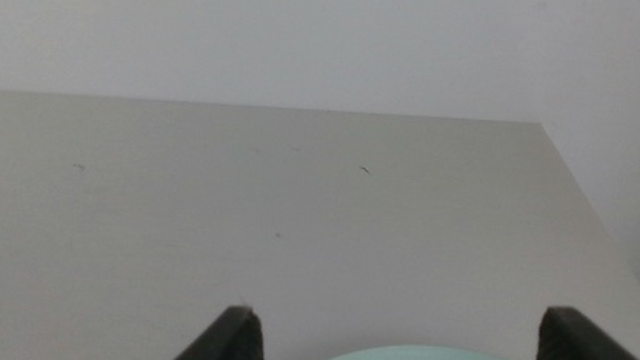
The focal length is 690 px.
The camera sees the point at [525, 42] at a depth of 61.8cm.
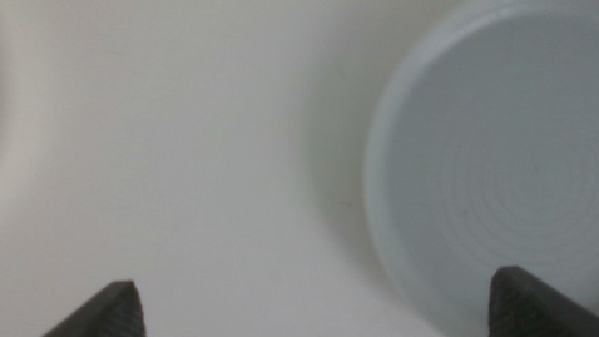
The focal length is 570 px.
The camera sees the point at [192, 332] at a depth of 28.4cm.
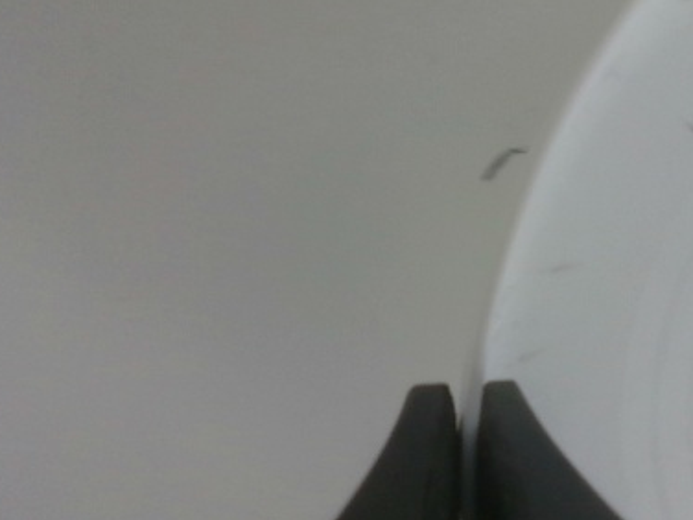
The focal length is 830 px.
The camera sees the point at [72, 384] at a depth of 18.4cm.
